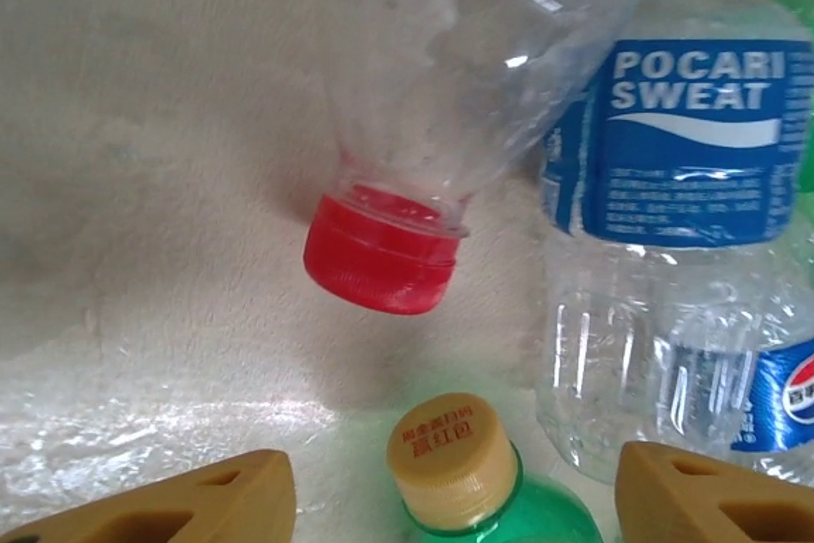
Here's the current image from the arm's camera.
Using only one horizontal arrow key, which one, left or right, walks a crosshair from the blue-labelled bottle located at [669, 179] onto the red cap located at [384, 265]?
left
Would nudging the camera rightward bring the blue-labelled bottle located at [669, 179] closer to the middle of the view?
yes
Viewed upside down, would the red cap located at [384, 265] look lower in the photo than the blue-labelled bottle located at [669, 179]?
no
